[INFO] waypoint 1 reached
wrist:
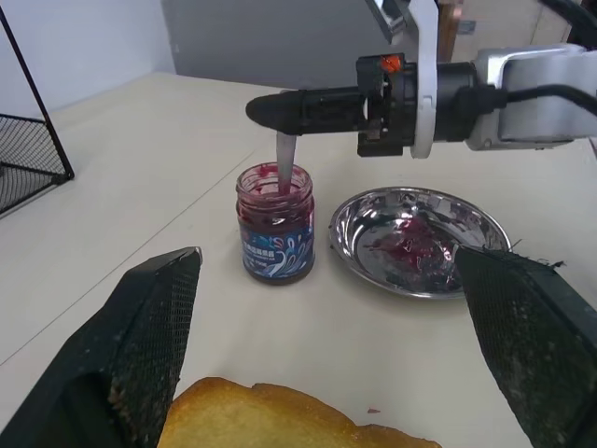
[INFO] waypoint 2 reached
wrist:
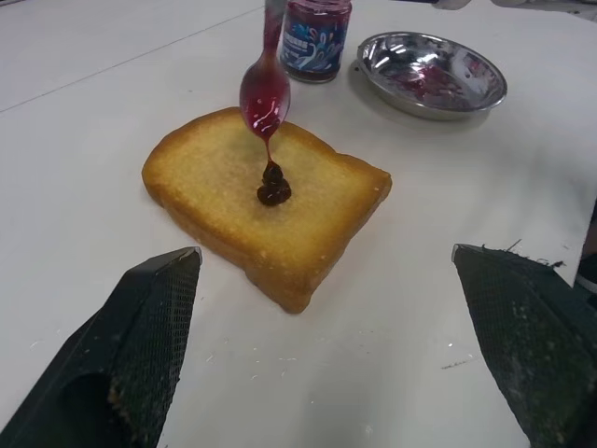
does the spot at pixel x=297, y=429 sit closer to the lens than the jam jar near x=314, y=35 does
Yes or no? yes
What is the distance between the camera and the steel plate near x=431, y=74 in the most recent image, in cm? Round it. Roughly 37 centimetres from the viewpoint.
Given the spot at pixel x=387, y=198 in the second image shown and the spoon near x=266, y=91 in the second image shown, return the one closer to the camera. Closer: the spoon near x=266, y=91 in the second image shown
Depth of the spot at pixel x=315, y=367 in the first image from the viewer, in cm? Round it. Somewhere near 23 centimetres.
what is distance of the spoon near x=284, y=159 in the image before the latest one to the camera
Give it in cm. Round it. The spoon near x=284, y=159 in the image before the latest one sits about 24 centimetres away.
